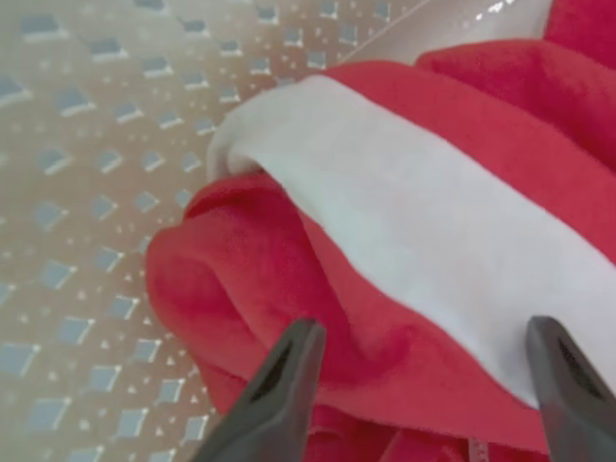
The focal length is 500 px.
What depth would a depth sensor at the camera report for pixel (240, 68) in millimetres? Tell me briefly.
Roughly 152 mm from the viewpoint.

depth of pixel (183, 127)
[millimetres] Tell me briefly.
About 154 mm.

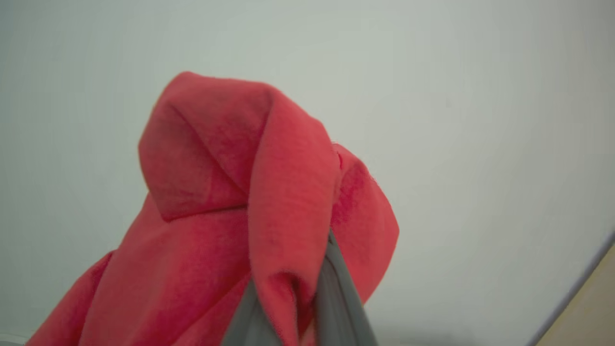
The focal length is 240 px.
What depth would a depth sensor at the camera report for pixel (500, 47) in millimetres? Tell me briefly.
Roughly 411 mm from the viewpoint.

depth of pixel (546, 84)
[millimetres] Tell me briefly.
About 448 mm.

